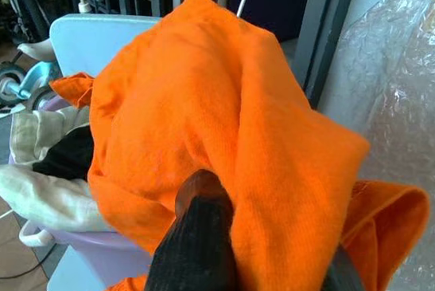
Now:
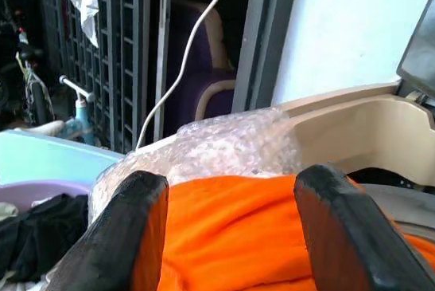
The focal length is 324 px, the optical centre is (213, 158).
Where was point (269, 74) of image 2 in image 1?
out of view
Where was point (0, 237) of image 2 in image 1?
hidden
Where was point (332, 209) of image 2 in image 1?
on the gripper
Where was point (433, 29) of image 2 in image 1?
out of view
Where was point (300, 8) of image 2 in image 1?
out of view
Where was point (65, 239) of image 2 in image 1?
hidden
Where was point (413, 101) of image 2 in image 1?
out of view
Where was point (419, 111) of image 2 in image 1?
out of view
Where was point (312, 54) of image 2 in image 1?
out of view
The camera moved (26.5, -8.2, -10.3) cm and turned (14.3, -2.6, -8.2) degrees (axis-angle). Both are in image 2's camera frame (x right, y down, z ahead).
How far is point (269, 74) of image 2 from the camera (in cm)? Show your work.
Match in image 1: out of view, so can't triangulate
Depth by eye ≈ 77.5 cm
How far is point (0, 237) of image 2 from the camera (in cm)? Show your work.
Match in image 1: hidden, so can't triangulate
Depth by eye ≈ 47.2 cm
